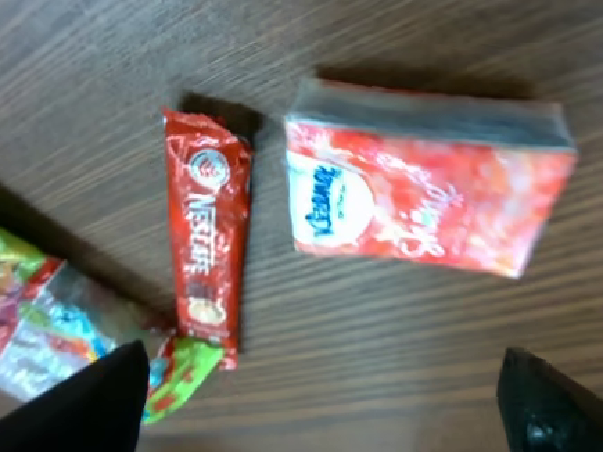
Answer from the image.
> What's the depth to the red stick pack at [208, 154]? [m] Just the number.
0.15
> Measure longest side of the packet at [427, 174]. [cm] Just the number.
7
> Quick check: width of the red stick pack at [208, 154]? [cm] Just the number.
3
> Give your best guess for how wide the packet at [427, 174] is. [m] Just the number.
0.05
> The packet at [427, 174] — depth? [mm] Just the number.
121
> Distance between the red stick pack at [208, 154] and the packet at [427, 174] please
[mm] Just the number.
74
